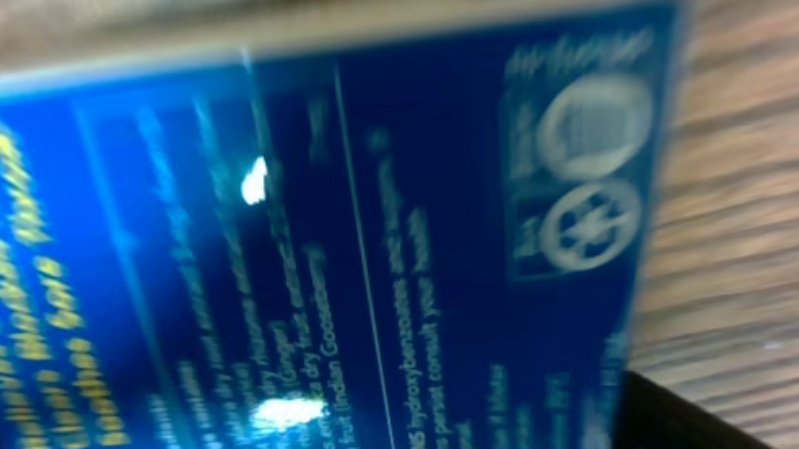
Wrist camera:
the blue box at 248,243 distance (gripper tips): 2in
